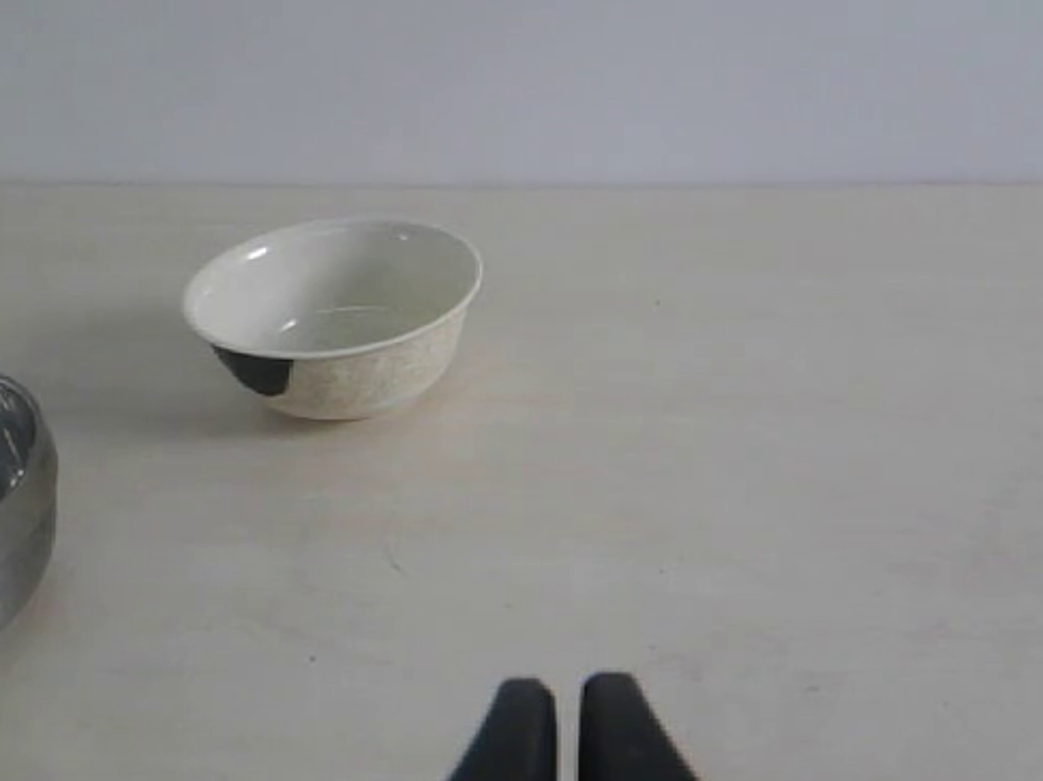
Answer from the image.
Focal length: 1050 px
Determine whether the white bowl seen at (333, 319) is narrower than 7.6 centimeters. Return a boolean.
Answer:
false
